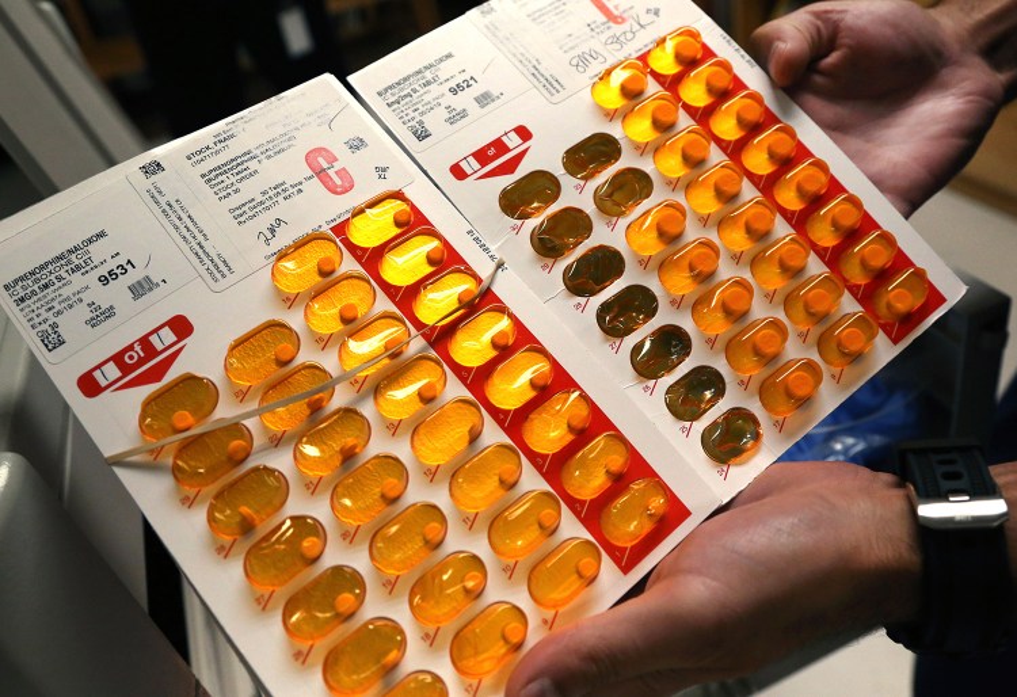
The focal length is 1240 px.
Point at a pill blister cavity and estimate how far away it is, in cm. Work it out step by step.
Pixel: (247, 502)
Edges: (209, 528), (284, 476)
Size in the image = sqrt((284 - 209)**2 + (528 - 476)**2) = 91 px
Actual size ~ 2.2 cm
Depth = focal length * actual size / size in the image = 1240 * 2.2 / 91 = 30.0 cm
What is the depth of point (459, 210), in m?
0.340
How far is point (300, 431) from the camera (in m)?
0.310
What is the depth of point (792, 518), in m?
0.315
